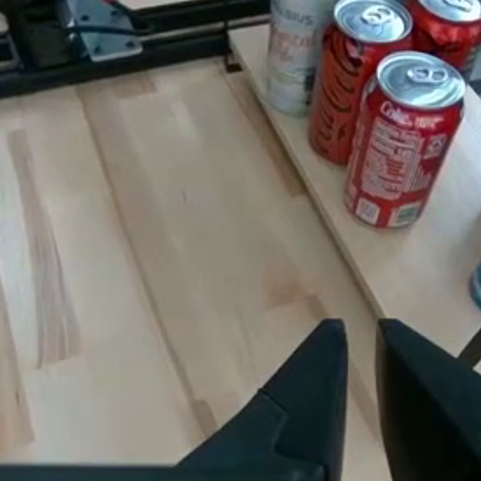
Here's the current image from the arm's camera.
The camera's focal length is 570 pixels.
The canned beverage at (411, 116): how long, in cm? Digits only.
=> 12.6
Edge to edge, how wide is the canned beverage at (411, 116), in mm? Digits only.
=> 62
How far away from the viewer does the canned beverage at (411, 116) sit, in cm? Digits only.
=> 34.7
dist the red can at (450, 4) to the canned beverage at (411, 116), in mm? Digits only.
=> 118
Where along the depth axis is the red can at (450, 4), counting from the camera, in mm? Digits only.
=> 407
